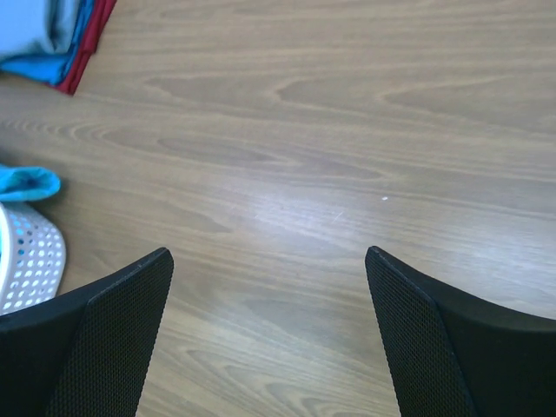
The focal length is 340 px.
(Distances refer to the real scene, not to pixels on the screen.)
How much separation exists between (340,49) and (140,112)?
0.826ft

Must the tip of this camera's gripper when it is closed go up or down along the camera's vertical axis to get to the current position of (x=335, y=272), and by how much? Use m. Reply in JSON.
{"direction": "down", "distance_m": 0.035}

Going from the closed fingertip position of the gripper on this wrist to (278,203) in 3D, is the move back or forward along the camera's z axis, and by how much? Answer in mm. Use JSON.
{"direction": "forward", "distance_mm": 182}

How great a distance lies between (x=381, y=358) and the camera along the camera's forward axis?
0.904 ft

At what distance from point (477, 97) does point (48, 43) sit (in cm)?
50.4

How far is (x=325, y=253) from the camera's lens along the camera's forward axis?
12.07 inches

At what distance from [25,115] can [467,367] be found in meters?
0.638

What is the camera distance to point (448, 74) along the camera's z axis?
0.290 metres

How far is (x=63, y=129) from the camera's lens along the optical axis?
473 mm

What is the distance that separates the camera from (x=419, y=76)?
0.299m

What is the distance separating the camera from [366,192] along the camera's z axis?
0.988 ft

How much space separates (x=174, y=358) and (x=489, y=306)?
33.6cm

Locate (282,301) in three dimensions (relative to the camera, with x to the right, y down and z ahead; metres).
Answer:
(0.002, 0.084, 0.315)

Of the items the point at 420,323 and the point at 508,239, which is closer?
the point at 420,323

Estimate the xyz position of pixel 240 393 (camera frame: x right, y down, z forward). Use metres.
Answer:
(-0.038, 0.171, 0.317)

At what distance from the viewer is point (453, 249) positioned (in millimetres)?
268

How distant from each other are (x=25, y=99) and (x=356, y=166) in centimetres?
52.2

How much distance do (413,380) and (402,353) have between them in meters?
0.010

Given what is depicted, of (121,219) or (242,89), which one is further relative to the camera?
(121,219)

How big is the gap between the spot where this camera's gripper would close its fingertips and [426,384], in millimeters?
79

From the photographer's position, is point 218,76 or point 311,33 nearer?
point 311,33

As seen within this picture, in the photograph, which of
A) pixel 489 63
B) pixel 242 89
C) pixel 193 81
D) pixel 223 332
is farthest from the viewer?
pixel 193 81

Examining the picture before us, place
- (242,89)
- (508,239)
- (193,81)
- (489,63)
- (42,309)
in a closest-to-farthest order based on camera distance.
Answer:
(42,309), (508,239), (489,63), (242,89), (193,81)

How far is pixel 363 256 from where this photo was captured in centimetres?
29.4

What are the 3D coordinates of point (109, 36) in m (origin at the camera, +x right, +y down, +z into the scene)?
(-0.237, -0.241, 0.467)

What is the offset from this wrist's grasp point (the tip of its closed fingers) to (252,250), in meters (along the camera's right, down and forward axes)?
(-0.021, 0.020, 0.185)

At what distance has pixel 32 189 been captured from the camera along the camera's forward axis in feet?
1.340
